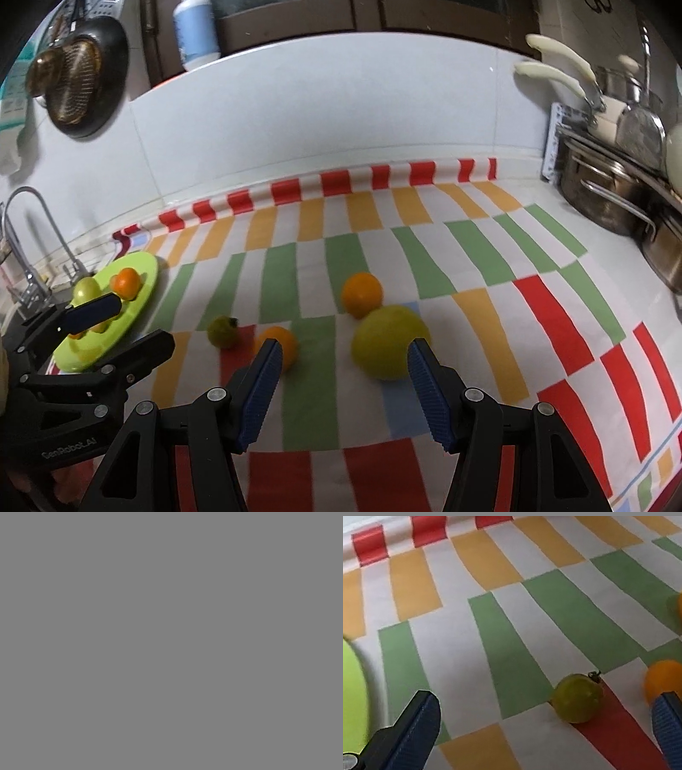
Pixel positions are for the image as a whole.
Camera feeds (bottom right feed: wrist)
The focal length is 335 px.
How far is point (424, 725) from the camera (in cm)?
9.9
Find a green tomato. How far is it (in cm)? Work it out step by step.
Pixel: (577, 698)
Endpoints: (549, 703), (603, 694)
Size in the image = √((603 - 549)² + (703 - 694)²) = 55 px
True size ≈ 3.0 cm
Distance from the camera = focal length · true size / size in the image = 335 · 3.0 / 55 = 18.3 cm
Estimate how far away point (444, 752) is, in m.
0.170
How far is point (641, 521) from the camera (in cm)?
36.9
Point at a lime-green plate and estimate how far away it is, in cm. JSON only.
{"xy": [354, 673], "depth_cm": 18.8}
